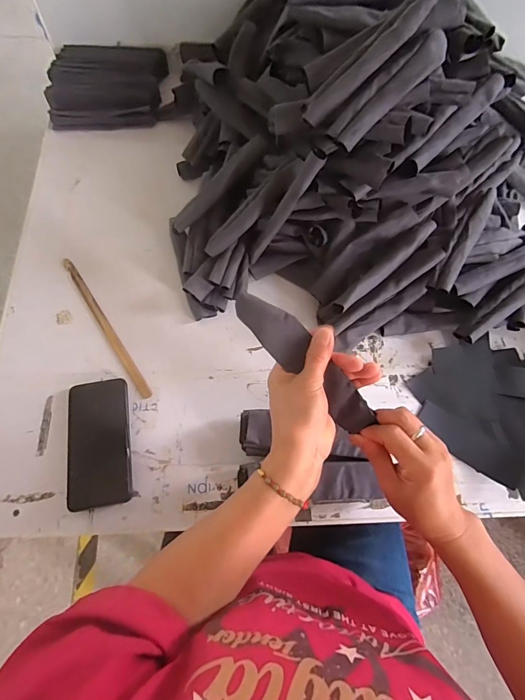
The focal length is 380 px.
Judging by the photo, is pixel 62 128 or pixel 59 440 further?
pixel 62 128

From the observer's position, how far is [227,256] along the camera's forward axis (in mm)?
585

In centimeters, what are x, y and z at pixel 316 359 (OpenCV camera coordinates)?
(5.1, 0.9, 36.2)

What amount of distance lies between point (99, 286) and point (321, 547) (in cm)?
53.8

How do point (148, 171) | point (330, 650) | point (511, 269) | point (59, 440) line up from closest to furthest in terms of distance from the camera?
point (330, 650)
point (59, 440)
point (511, 269)
point (148, 171)

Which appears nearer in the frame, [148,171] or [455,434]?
[455,434]

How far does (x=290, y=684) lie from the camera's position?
23.7 cm

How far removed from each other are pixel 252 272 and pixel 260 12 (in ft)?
1.430

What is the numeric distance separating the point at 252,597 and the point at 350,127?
509 mm

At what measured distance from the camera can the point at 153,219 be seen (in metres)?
0.655

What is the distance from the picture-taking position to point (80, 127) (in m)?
0.717

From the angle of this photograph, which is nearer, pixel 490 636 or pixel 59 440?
pixel 490 636

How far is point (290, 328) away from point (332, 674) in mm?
266

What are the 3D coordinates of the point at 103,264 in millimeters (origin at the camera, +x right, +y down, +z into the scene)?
(-259, -139, 620)

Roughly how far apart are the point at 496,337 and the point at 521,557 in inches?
39.00

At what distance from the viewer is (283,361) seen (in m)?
0.375

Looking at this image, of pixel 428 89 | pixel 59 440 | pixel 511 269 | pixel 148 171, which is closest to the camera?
pixel 428 89

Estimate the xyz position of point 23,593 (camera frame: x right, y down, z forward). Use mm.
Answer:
(-710, 725, 1130)

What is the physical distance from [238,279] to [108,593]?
421 millimetres

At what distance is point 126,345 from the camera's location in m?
0.567

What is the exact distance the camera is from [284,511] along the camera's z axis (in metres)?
0.338

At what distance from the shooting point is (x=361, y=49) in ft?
1.439

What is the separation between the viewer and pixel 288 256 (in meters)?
0.608
